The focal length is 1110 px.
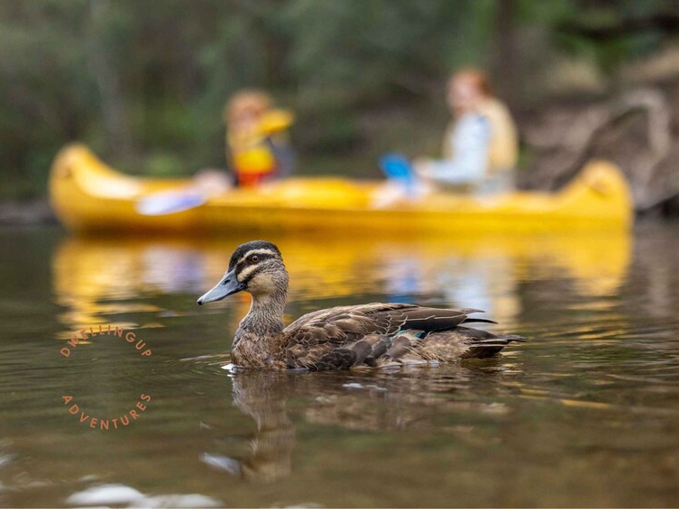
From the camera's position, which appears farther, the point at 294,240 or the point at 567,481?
the point at 294,240

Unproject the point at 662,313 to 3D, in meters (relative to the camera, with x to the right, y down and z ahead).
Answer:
(2.11, 0.38, 7.24)

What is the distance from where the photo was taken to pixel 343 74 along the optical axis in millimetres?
26080

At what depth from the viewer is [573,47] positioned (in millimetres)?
23056

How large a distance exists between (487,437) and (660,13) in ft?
66.2

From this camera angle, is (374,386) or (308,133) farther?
(308,133)

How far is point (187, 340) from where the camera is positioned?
6608 millimetres

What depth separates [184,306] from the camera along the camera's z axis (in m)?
8.45

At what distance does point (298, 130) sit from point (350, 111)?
5.24 feet

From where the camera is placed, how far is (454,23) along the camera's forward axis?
25.6 m

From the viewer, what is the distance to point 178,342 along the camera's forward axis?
652 centimetres

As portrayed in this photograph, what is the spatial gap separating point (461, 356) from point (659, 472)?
80.9 inches

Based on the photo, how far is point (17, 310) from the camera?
8490 mm

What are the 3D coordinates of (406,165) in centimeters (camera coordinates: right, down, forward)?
(96, -128, 1590)

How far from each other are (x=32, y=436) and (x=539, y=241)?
11.2 metres

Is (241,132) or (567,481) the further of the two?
(241,132)

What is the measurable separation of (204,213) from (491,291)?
9029 mm

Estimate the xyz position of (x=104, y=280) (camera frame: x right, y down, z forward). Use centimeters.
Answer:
(-226, 25, 1069)

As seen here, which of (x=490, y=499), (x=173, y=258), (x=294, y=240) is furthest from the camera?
(x=294, y=240)

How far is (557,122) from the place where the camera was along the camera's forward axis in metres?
23.9

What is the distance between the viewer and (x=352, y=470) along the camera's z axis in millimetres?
3568

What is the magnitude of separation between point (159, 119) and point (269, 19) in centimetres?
478

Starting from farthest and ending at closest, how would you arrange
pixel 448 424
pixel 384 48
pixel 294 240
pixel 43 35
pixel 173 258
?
pixel 43 35 > pixel 384 48 > pixel 294 240 > pixel 173 258 > pixel 448 424
